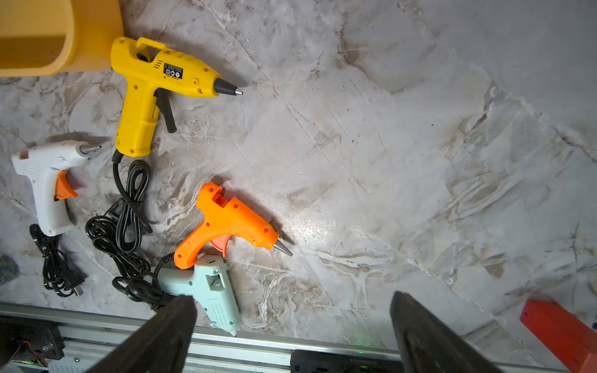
**If the yellow glue gun at 175,71 gets towed away from the middle of the image, which side goes first, right or left?**
left

**If the image were displayed upside down on a monitor, which of the orange gun at 231,219 or the yellow glue gun at 175,71 would a viewer see further up the screen?**
the orange gun

**Which side of the photo, bottom or top, should a crop start from so that the yellow glue gun at 175,71 disappears before the white glue gun at 204,283?**
top

**If the robot must leave behind whichever item appears nearer the bottom of the photo, which of the orange gun at 231,219 or the white glue gun at 204,283 does it take?**
the orange gun

